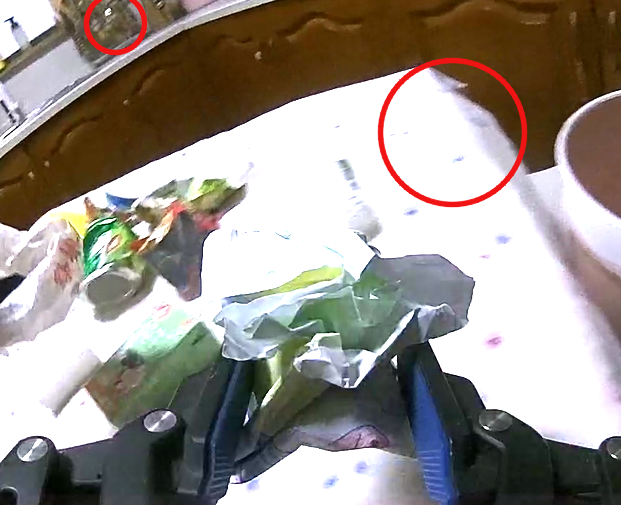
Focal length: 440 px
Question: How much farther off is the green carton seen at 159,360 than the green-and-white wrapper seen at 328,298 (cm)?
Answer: 13.9 cm.

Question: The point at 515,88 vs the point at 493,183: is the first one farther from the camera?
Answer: Yes.

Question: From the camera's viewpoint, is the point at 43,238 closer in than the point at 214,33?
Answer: Yes.

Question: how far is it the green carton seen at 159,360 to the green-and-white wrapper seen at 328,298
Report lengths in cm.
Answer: 17.4 cm.

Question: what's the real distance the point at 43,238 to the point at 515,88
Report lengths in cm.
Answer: 81.8 cm.

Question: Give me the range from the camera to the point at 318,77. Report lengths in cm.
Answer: 111.3 cm.

